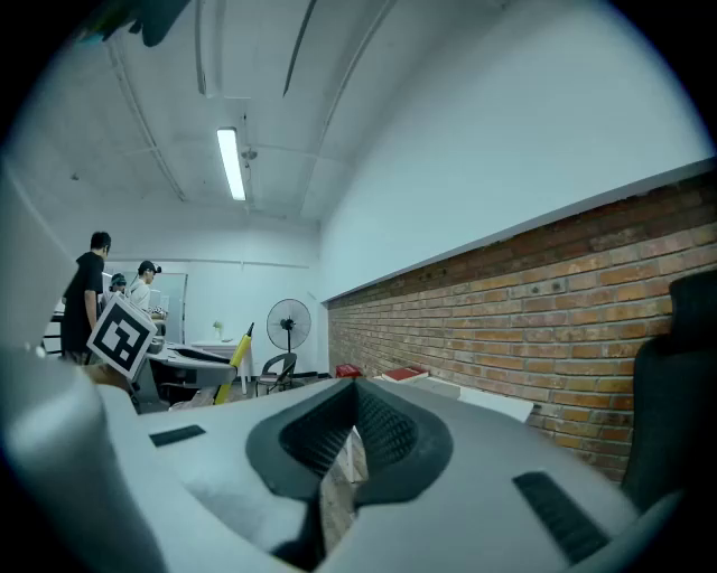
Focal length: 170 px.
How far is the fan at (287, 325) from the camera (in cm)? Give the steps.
True size ≈ 72.7 cm
Edges: (274, 345), (302, 304)
Size in pixels = √((302 - 274)² + (345 - 304)²) = 50 px
Distance = focal length × true size / size in pixels = 170 × 72.7 / 50 = 247.2 cm
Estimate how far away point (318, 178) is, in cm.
214.3
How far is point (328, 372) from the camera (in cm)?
278.8
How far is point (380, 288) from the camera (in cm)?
148.9
